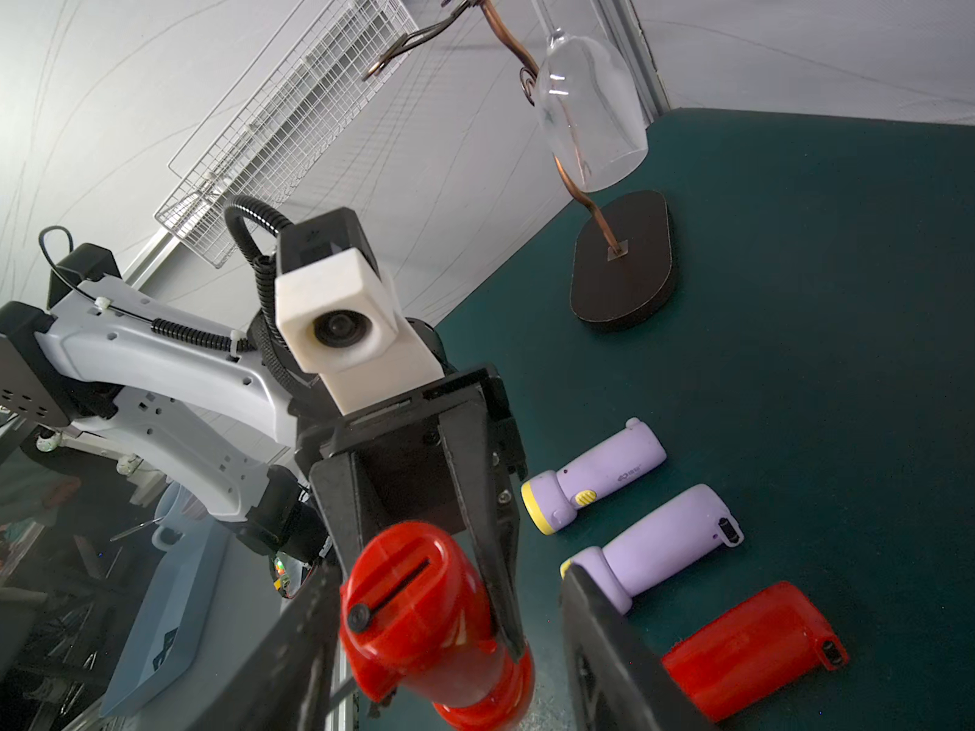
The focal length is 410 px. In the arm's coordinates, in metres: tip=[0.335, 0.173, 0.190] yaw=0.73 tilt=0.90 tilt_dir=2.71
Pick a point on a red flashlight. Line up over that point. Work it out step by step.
Red flashlight: at (771, 638)
Where the gripper would land: (486, 576)
Offset right in the image ≈ 0.086 m
Offset up in the image ≈ -0.035 m
Image right, in the arm's axes = (cos(yaw), sin(yaw)) = (cos(0.73), sin(0.73)) = (0.745, 0.667)
Image up, in the arm's axes = (-sin(yaw), cos(yaw)) = (-0.667, 0.745)
Move = offset right × image right + offset up × image up = 0.086 × (0.745, 0.667) + (-0.035) × (-0.667, 0.745) = (0.087, 0.031) m
Goal = tip + move = (0.335, 0.173) + (0.087, 0.031) = (0.422, 0.204) m
Length of the move = √(0.087² + 0.031²) = 0.092 m
Lined up to begin with (within 0.02 m)? 0.092 ≥ 0.02, so no
